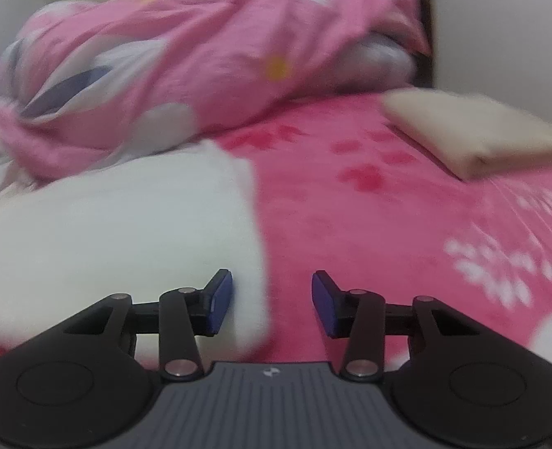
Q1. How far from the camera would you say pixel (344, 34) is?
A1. Approximately 55 cm.

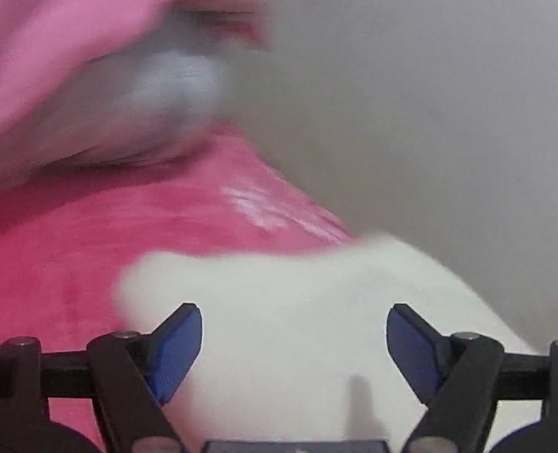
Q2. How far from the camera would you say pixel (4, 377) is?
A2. Approximately 8 cm.

